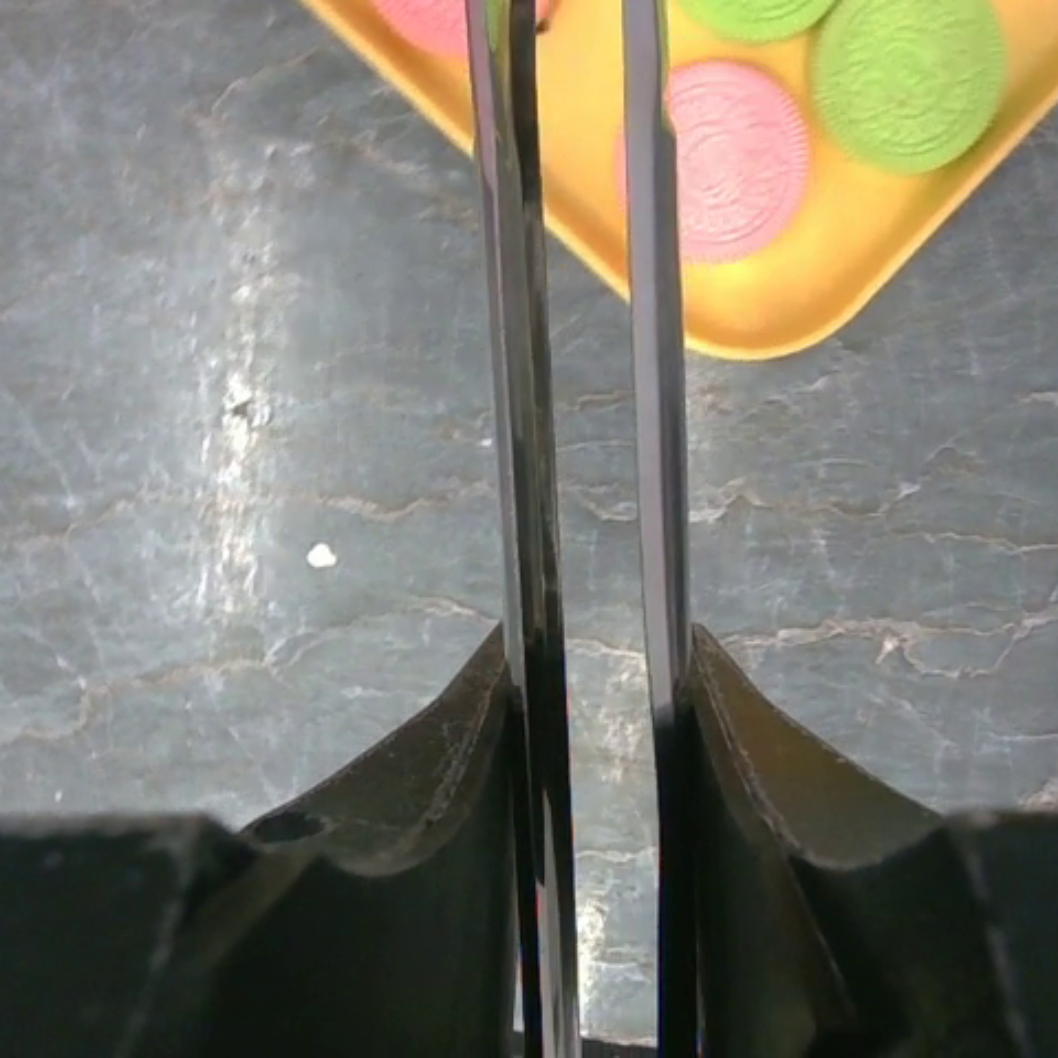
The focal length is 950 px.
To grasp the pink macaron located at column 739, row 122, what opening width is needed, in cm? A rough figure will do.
~3 cm

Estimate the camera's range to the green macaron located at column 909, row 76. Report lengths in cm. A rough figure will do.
~21 cm

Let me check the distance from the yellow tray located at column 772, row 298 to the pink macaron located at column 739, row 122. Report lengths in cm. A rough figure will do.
~4 cm

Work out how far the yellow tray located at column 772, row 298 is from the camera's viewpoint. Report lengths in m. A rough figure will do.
~0.23 m

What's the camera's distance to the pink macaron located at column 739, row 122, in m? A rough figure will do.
~0.22 m

